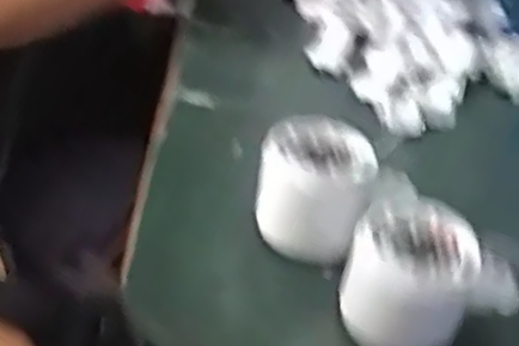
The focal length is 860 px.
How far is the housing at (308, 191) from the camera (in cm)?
45.1
